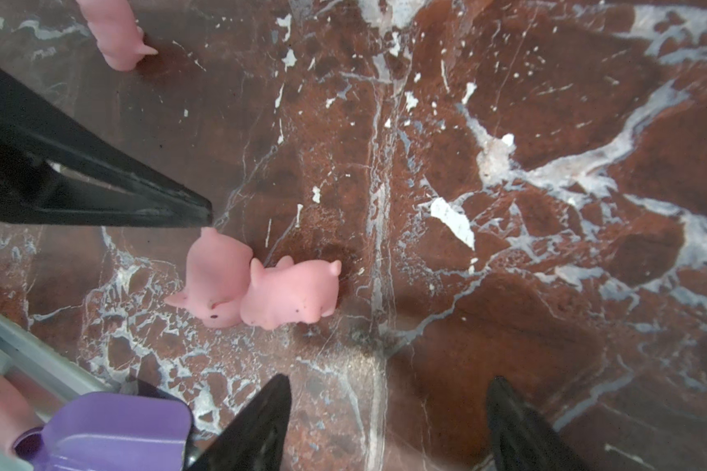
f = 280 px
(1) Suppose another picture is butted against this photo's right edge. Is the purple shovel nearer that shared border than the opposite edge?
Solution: no
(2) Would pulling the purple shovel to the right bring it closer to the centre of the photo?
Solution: yes
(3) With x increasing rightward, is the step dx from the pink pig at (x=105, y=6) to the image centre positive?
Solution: yes
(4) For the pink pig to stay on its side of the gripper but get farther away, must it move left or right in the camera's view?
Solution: left
